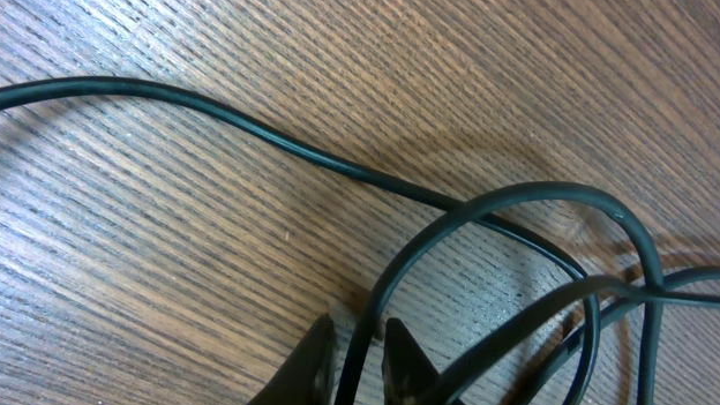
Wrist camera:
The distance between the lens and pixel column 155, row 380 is 4 inches.
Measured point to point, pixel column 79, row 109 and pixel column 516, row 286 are 5 inches apart.
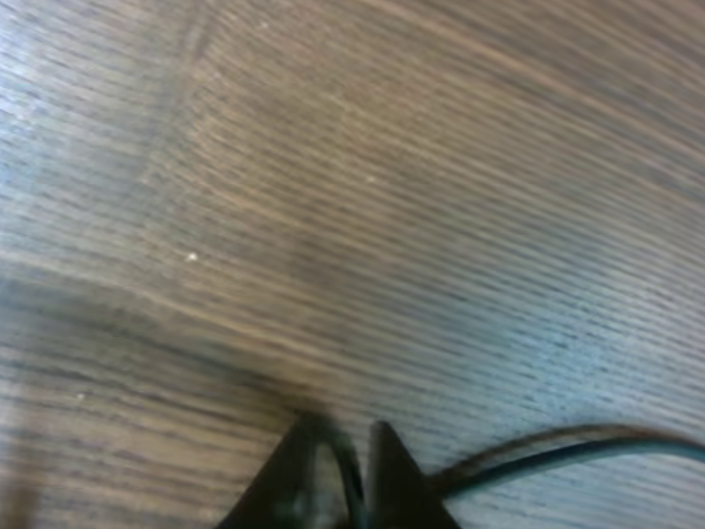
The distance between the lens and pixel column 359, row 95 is 4 inches.
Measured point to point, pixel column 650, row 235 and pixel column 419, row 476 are 3 inches apart.
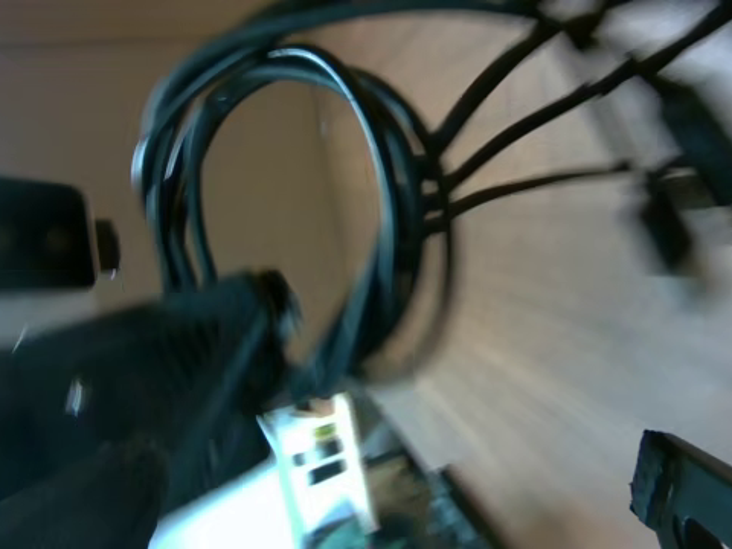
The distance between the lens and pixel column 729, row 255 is 7 inches.
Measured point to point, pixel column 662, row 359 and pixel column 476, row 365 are 9 inches apart.
